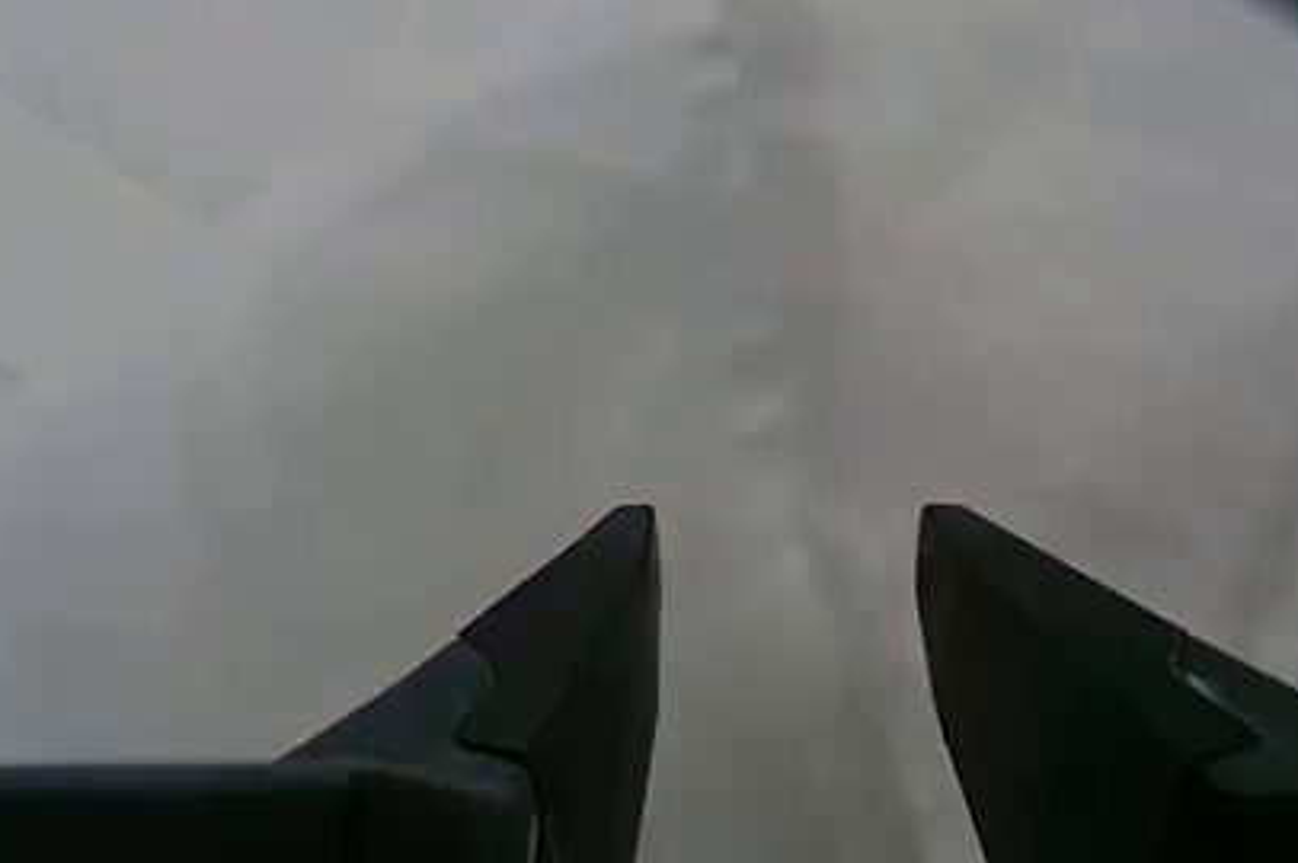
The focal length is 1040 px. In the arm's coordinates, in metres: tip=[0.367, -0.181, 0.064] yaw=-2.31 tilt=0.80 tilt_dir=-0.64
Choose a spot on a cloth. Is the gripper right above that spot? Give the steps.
Cloth: at (759, 273)
Going straight down, the gripper lands at: (794, 649)
Error right in the picture ≈ -0.003 m
Error up in the picture ≈ 0.061 m
Picture right, in the arm's axes = (cos(yaw), sin(yaw)) = (cos(-2.31), sin(-2.31)) = (-0.674, -0.739)
Picture up, in the arm's axes = (-sin(yaw), cos(yaw)) = (0.739, -0.674)
Move = error right × picture right + error up × picture up = -0.003 × (-0.674, -0.739) + 0.061 × (0.739, -0.674) = (0.047, -0.039) m
Target = tip + move = (0.367, -0.181) + (0.047, -0.039) = (0.414, -0.220) m
Length of the move = √(0.047² + (-0.039)²) = 0.061 m
Lined up (within 0.02 m)? 0.061 ≥ 0.02, so no
